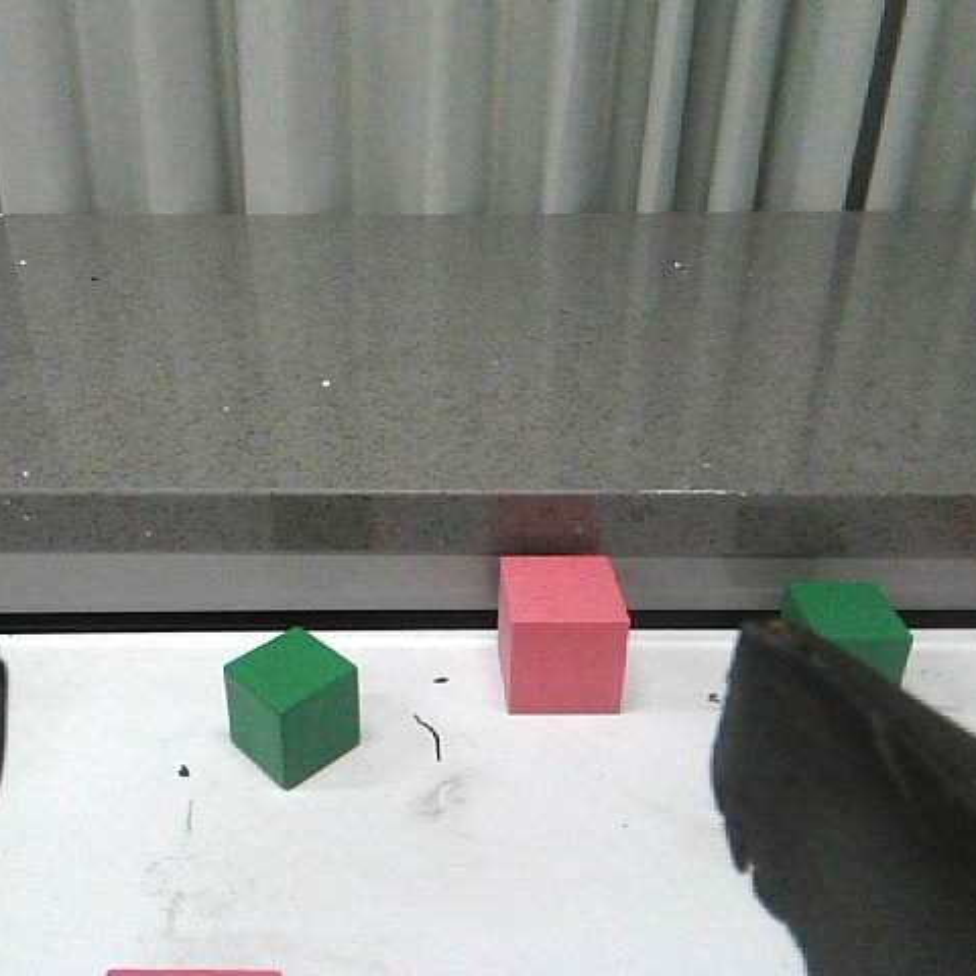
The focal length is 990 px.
**Question:** How wide does the hand have to open to take the green cube seen at (291, 690)?
[A] 3 in
[B] 6 in
[C] 11 in
[D] 1 in
**Answer:** [A] 3 in

**Question:** Find the real distance, not the image one, between the large red cube seen at (562, 611) and the green cube seen at (291, 690).
[A] 12 in
[B] 1 in
[C] 6 in
[D] 3 in
**Answer:** [C] 6 in

**Question:** Checking: how far is the green cube seen at (291, 690) from my camera right now?
[A] 28 in
[B] 19 in
[C] 12 in
**Answer:** [B] 19 in

**Question:** Give me the depth of the large red cube seen at (562, 611).
[A] 10 in
[B] 41 in
[C] 86 in
[D] 20 in
**Answer:** [D] 20 in

